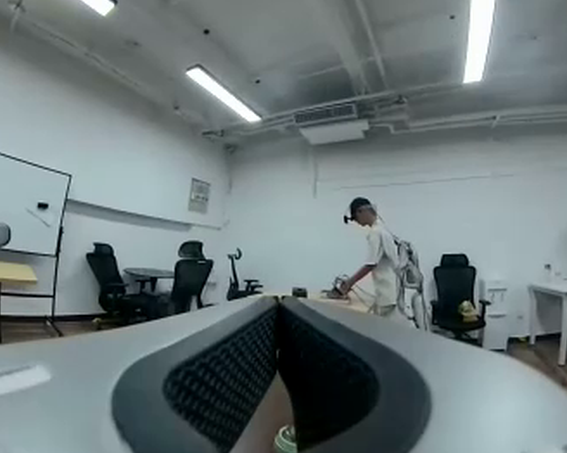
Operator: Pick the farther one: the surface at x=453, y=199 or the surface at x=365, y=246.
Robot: surface at x=365, y=246
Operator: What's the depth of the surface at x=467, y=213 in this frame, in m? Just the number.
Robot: 3.06
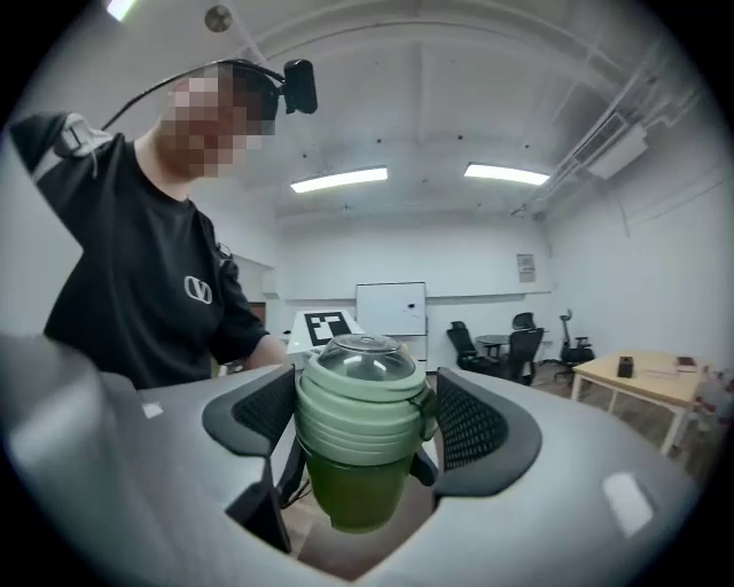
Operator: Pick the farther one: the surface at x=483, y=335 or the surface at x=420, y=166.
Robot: surface at x=483, y=335
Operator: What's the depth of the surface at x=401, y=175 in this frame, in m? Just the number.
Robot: 2.51
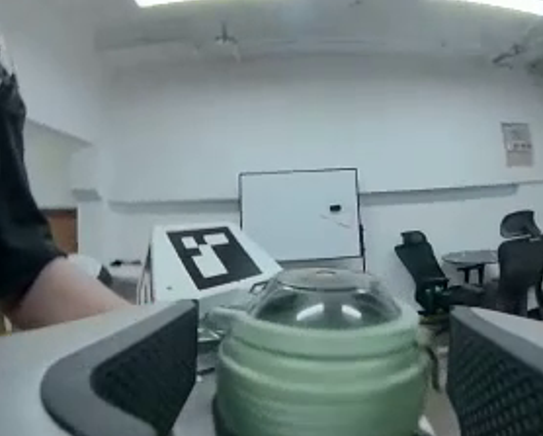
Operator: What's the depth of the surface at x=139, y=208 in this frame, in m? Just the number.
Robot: 3.42
